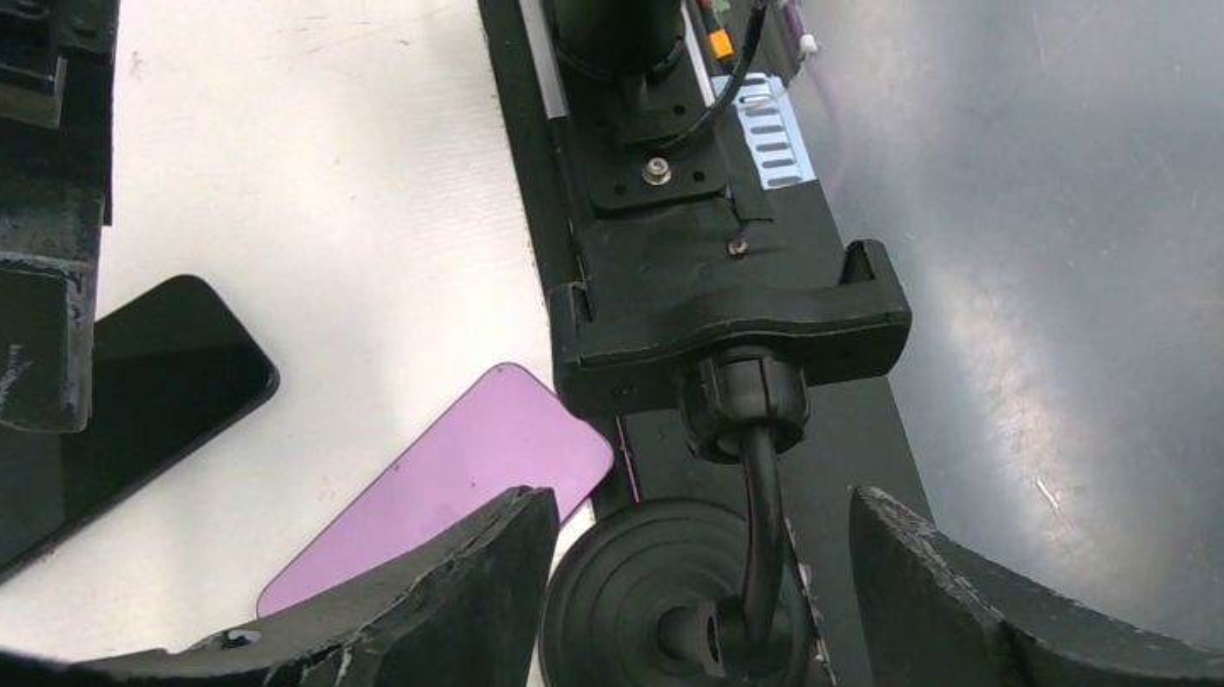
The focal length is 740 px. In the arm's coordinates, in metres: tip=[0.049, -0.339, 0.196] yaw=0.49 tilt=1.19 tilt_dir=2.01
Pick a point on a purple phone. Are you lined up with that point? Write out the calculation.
Purple phone: pixel (508, 441)
Where the gripper would land if lowered vertically: (657, 583)
Gap right in the image: about -0.066 m
Gap up in the image: about 0.060 m
Image right, in the arm's axes = (cos(yaw), sin(yaw)) = (cos(0.49), sin(0.49)) = (0.882, 0.471)
Image up, in the arm's axes = (-sin(yaw), cos(yaw)) = (-0.471, 0.882)
Move = gap right * image right + gap up * image up = -0.066 * (0.882, 0.471) + 0.060 * (-0.471, 0.882) = (-0.086, 0.022) m
New position = tip + move = (0.049, -0.339) + (-0.086, 0.022) = (-0.037, -0.317) m
Distance to move = sqrt((-0.086)^2 + 0.022^2) = 0.089 m
Lined up (within 0.02 m)? 0.089 >= 0.02, so no
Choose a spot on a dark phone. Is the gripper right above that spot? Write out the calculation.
Dark phone: pixel (184, 372)
Where the gripper would land if lowered vertically: (657, 583)
Gap right in the image: about -0.204 m
Gap up in the image: about 0.086 m
Image right, in the arm's axes = (cos(yaw), sin(yaw)) = (cos(0.49), sin(0.49)) = (0.882, 0.471)
Image up, in the arm's axes = (-sin(yaw), cos(yaw)) = (-0.471, 0.882)
Move = gap right * image right + gap up * image up = -0.204 * (0.882, 0.471) + 0.086 * (-0.471, 0.882) = (-0.220, -0.020) m
New position = tip + move = (0.049, -0.339) + (-0.220, -0.020) = (-0.171, -0.359) m
Distance to move = sqrt((-0.220)^2 + (-0.020)^2) = 0.221 m
Lined up (within 0.02 m)? 0.221 >= 0.02, so no
